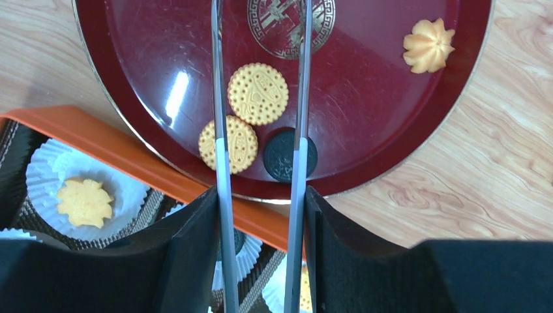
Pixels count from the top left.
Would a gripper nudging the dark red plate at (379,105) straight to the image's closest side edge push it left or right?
right
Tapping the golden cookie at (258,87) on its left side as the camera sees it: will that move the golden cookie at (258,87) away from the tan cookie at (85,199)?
yes
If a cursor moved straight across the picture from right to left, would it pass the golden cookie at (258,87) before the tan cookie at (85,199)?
yes
